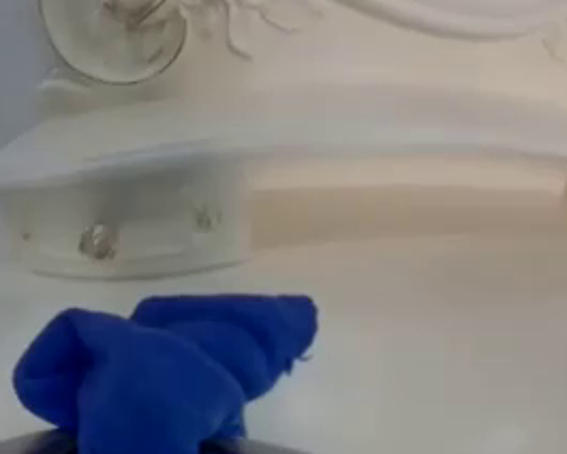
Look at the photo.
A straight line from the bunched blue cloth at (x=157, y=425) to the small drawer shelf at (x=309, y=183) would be 27.3 cm long.
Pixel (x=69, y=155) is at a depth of 15.2 cm.
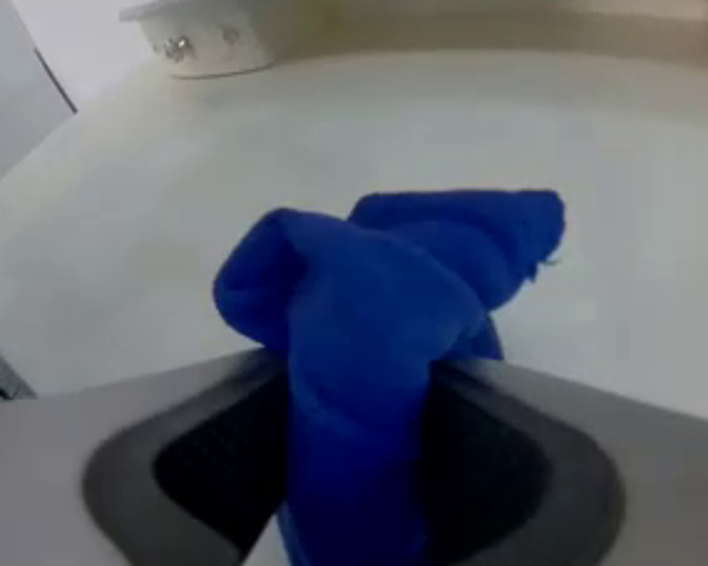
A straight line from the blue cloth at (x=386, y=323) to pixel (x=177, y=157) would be 24.7 cm long.
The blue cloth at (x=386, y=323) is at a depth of 7.3 cm.
